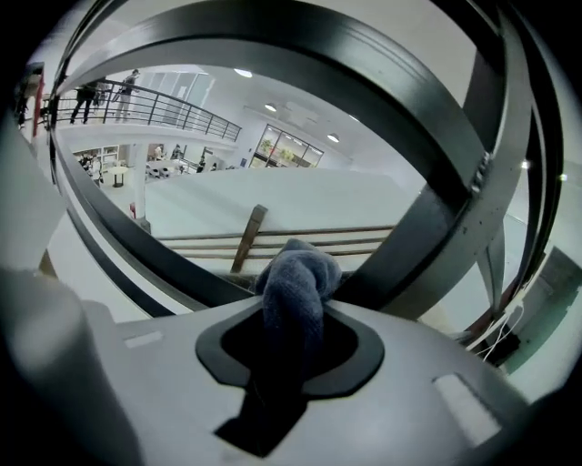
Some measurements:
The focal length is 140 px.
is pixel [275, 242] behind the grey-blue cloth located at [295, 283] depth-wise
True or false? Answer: true
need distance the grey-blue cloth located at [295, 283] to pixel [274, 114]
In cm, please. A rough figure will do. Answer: about 784 cm
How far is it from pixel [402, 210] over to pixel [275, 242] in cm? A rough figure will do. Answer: about 166 cm
